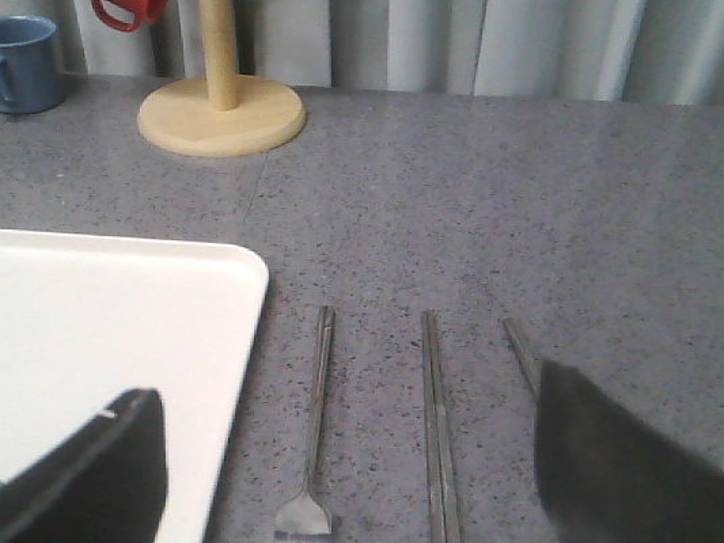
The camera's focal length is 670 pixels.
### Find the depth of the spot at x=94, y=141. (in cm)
55.7 centimeters

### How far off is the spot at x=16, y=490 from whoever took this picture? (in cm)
8.1 centimeters

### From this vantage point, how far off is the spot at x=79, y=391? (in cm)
35.0 centimeters

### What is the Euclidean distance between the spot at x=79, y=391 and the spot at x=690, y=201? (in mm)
451 millimeters

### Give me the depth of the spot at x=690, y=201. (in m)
0.524 meters

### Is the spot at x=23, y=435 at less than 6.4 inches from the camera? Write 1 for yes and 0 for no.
0

